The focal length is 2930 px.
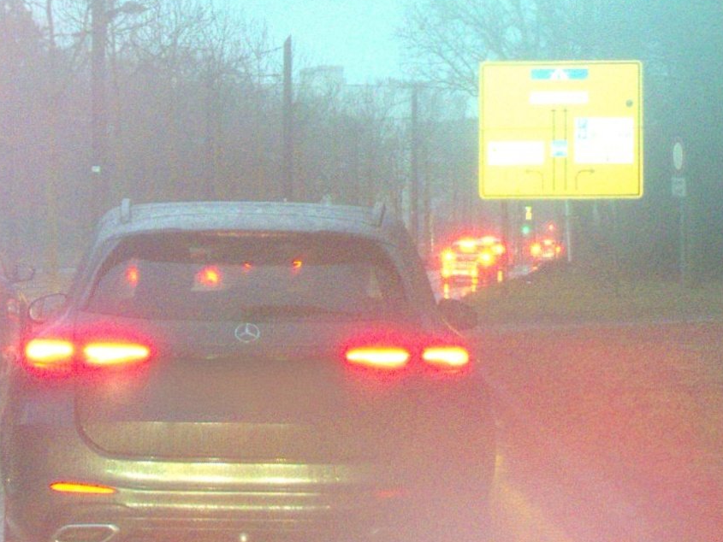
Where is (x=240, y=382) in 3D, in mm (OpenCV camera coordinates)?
(-421, 384, 10172)

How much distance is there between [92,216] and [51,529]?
1086mm

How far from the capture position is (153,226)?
33.4 ft

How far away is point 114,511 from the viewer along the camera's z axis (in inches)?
398

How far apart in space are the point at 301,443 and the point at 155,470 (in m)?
0.52

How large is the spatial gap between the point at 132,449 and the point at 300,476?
591mm

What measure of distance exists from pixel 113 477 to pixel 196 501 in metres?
0.30

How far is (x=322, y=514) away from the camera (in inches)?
399

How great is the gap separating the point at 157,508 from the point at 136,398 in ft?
1.26

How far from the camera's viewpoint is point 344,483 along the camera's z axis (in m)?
10.1

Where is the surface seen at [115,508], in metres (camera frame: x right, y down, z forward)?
(-0.85, 0.81, 10.06)

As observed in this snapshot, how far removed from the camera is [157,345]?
10.1m

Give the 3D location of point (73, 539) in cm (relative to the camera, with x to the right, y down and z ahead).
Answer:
(-99, 92, 1008)

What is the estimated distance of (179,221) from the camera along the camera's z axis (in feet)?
33.2

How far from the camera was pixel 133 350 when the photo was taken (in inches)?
399

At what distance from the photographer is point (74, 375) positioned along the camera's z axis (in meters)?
10.2

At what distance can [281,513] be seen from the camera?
10.1 meters

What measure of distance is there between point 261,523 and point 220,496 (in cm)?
17
